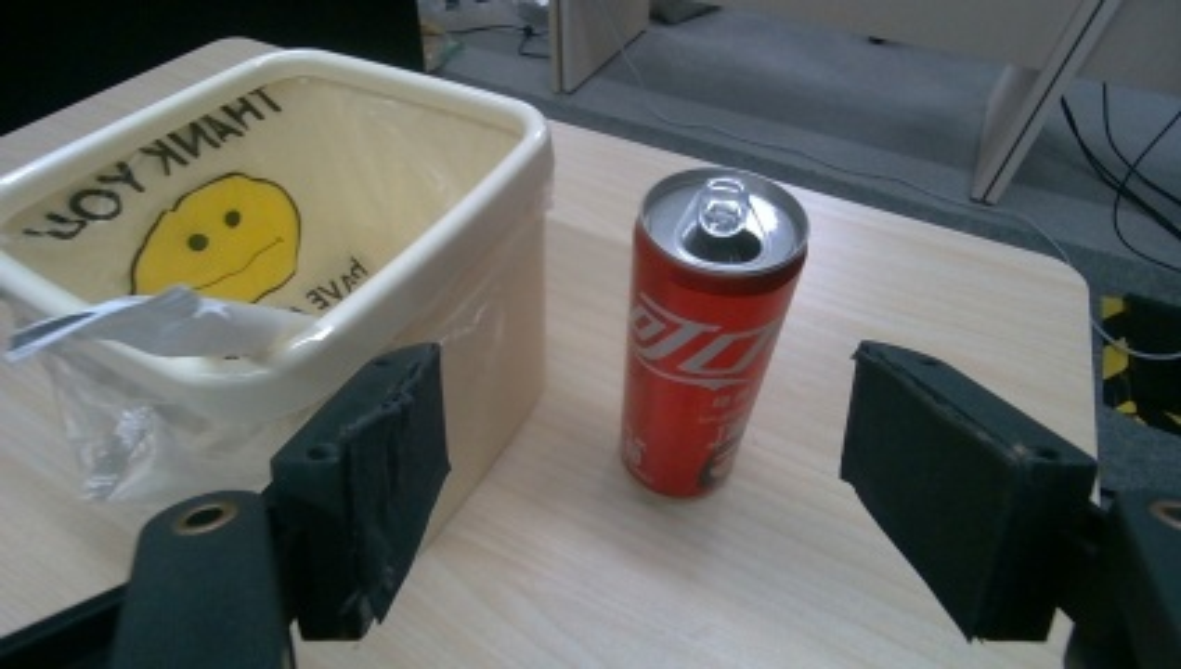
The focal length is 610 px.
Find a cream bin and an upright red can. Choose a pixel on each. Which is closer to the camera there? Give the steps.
Cream bin: pixel (419, 168), depth: about 28.6 cm
Upright red can: pixel (714, 335), depth: about 19.7 cm
Depths: 19.7 < 28.6
Closer to the camera: upright red can
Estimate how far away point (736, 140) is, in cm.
168.3
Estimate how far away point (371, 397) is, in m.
0.077
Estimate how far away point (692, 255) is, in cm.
18.8
